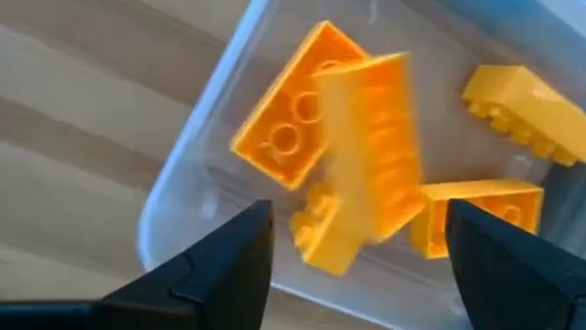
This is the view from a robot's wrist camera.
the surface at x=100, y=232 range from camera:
20cm
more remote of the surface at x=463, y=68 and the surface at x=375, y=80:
The surface at x=463, y=68
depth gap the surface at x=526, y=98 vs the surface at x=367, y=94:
4cm
